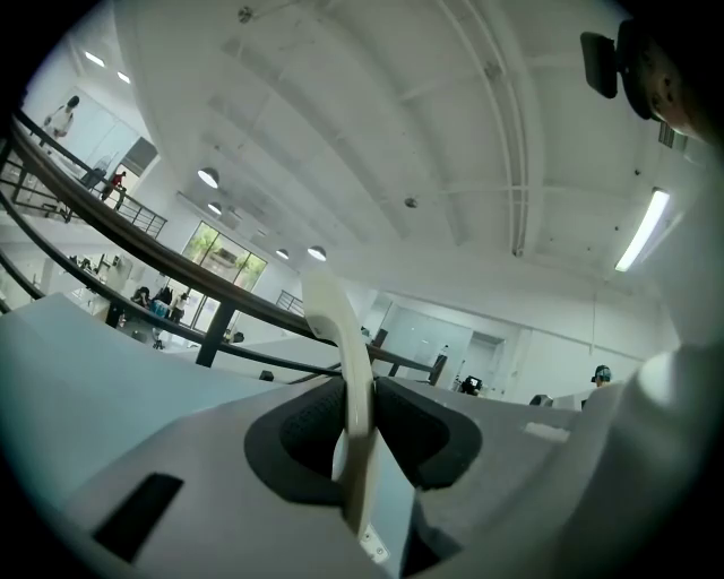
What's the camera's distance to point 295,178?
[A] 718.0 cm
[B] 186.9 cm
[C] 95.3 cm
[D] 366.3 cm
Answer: D
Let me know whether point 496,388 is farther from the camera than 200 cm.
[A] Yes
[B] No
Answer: A
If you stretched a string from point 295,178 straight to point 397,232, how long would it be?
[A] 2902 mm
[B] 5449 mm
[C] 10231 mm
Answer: A
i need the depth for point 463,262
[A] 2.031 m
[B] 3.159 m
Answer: B
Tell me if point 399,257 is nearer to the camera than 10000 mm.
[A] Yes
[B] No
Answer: A
